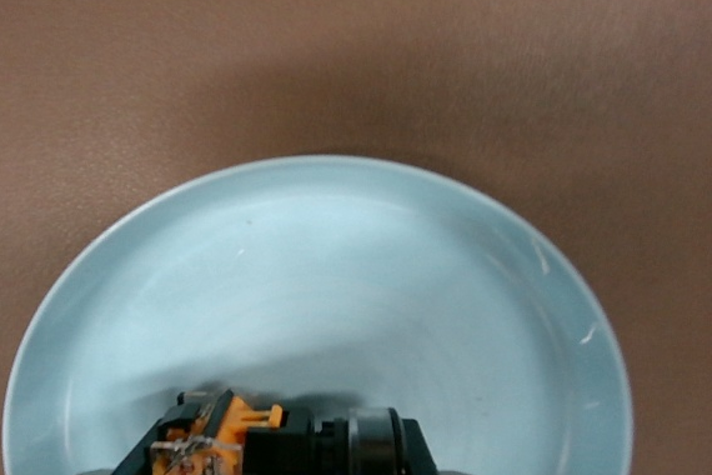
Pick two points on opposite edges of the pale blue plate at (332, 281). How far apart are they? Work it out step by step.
Real span ≈ 17.1 cm
Edges: (30, 325), (618, 347)
Span in pixels = √((618 - 30)² + (347 - 325)²) = 588 px
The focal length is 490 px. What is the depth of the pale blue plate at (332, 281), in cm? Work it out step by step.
Distance = focal length × real span / span in pixels = 490 × 17.1 / 588 = 14.2 cm
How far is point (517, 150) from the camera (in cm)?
14.3
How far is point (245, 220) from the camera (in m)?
0.14
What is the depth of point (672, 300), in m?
0.16
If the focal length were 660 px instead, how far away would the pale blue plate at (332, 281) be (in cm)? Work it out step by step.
Distance = focal length × real span / span in pixels = 660 × 17.1 / 588 = 19.2 cm
